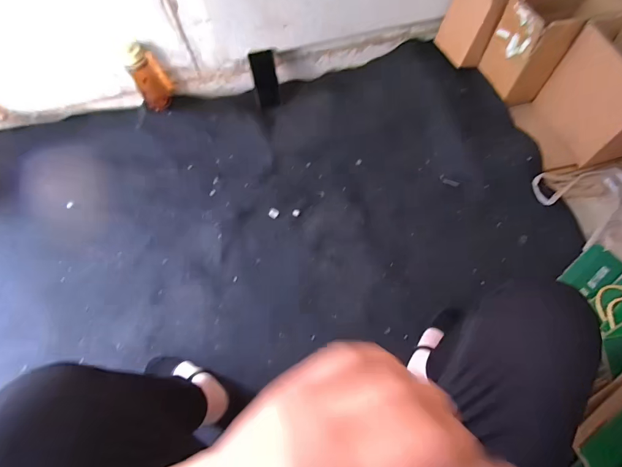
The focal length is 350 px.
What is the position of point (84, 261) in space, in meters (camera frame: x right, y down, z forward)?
(-0.603, 0.074, 0.982)

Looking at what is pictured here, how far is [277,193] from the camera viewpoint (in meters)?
1.003

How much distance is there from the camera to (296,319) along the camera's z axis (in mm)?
834

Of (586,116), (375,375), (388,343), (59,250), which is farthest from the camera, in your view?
(59,250)

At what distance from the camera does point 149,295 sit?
0.912 meters

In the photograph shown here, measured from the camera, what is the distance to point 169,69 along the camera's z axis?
44.52 inches

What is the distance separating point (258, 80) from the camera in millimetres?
1091

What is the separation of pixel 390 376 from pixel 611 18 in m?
1.231

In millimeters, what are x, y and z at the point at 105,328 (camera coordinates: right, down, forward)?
(-494, 229, 887)

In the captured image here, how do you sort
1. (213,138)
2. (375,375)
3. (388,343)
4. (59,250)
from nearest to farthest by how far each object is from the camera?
(375,375) → (388,343) → (59,250) → (213,138)

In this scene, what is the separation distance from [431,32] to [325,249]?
2.725 feet

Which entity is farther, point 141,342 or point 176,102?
point 176,102

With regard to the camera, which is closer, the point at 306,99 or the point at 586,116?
the point at 586,116

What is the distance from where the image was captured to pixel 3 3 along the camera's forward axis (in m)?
1.041

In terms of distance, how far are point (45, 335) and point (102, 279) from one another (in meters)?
0.170

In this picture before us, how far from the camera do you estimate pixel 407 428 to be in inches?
4.76

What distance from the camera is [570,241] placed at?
84.4cm

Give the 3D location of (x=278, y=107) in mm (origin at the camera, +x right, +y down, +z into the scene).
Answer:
(-102, -408, 1148)

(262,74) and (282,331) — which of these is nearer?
(282,331)

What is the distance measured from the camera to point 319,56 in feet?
3.847

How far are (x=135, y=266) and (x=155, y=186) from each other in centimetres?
25.0

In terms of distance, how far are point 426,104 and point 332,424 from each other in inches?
42.45

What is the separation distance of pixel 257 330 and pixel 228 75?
2.609 feet
